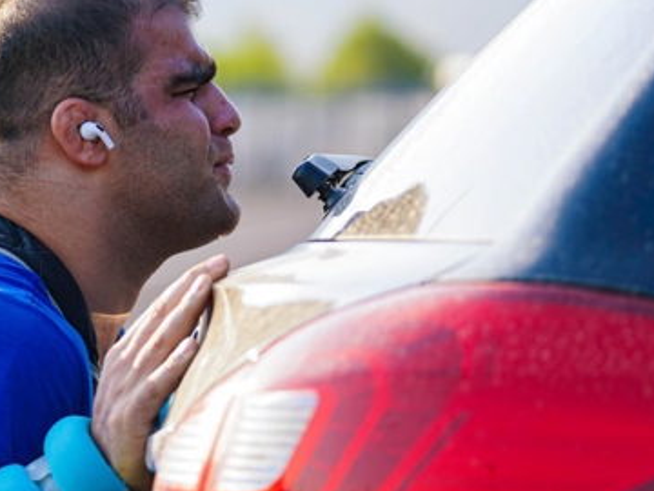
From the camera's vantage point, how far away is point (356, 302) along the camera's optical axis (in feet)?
11.2

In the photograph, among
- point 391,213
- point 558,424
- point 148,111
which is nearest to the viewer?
point 558,424

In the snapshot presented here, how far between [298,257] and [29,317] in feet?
2.52

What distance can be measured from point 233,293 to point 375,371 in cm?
66

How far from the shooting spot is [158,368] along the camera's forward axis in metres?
4.01

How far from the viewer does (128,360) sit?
4163 millimetres

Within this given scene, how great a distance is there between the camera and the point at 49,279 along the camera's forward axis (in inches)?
198

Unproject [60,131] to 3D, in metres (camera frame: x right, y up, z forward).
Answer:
(-0.39, 0.17, 5.14)

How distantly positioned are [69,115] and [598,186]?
195 centimetres

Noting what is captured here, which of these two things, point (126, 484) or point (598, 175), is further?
point (126, 484)

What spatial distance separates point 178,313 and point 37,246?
113 cm

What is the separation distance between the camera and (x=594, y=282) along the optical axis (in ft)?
10.5

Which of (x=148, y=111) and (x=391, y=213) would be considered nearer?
(x=391, y=213)

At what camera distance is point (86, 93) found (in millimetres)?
5166

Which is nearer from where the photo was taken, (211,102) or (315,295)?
(315,295)

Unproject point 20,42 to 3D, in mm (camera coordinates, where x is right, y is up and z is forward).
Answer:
(-460, 304, 5230)

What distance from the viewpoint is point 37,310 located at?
463 cm

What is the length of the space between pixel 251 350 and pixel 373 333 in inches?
10.8

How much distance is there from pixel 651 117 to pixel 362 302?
0.33m

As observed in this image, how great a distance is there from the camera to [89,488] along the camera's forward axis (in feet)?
13.7

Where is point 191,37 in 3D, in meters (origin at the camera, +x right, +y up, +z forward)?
(-0.21, 0.32, 5.36)

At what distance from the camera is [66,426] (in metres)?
4.26

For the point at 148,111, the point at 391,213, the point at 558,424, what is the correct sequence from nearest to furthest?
the point at 558,424, the point at 391,213, the point at 148,111
